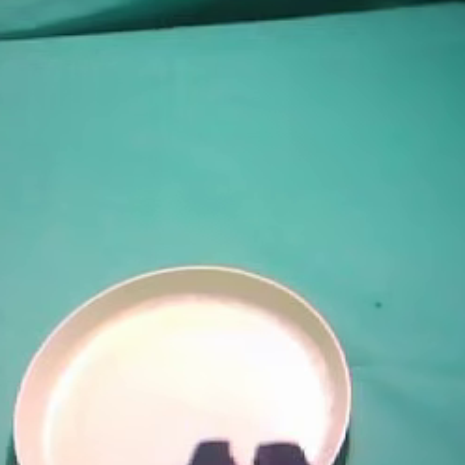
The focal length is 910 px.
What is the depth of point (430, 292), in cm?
57.2
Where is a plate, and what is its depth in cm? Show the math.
Location: (183, 355)
Opposite edges: (13, 430), (350, 383)
Span in pixels = sqrt((350 - 13)^2 + (430 - 383)^2) = 340 px
Real span: about 18.6 cm
Distance from the camera = focal length * real span / span in pixels = 910 * 18.6 / 340 = 49.8 cm
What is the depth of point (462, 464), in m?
0.49
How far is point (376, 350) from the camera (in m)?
0.55
